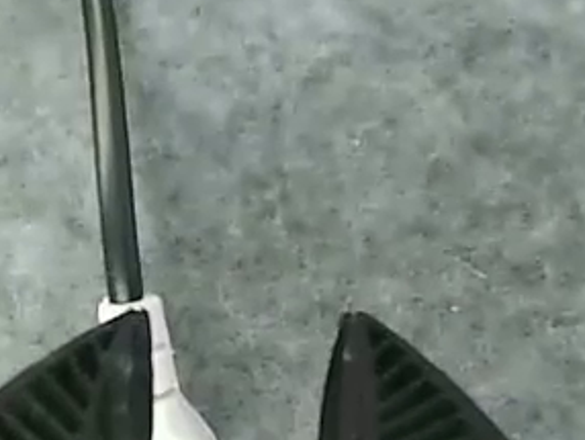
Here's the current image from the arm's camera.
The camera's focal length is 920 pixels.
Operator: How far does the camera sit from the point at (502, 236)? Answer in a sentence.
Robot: The distance between the camera and the point at (502, 236) comes out to 0.152 m.
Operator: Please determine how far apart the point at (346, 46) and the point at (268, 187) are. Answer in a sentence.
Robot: The distance of the point at (346, 46) from the point at (268, 187) is about 0.025 m.
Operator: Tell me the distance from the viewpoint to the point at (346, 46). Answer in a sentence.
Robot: In this image, the depth of the point at (346, 46) is roughly 0.145 m.
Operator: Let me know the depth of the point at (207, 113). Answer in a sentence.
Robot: Seen from the camera, the point at (207, 113) lies at a depth of 0.145 m.
